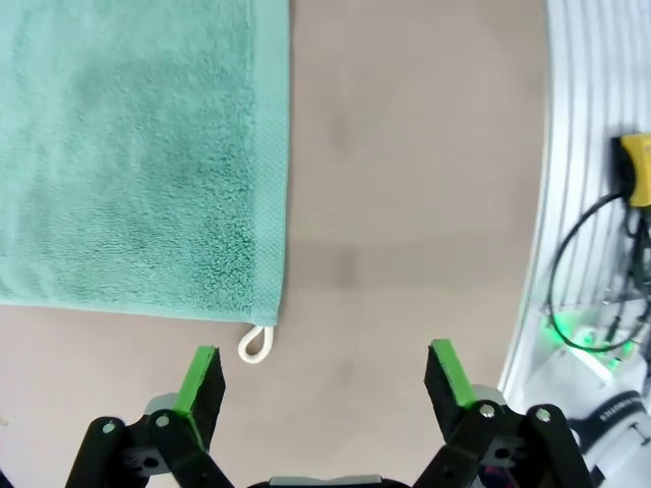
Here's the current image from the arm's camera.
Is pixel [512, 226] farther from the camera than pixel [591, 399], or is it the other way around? pixel [591, 399]
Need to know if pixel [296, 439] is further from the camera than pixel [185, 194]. yes
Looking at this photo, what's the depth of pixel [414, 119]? 7.3 in
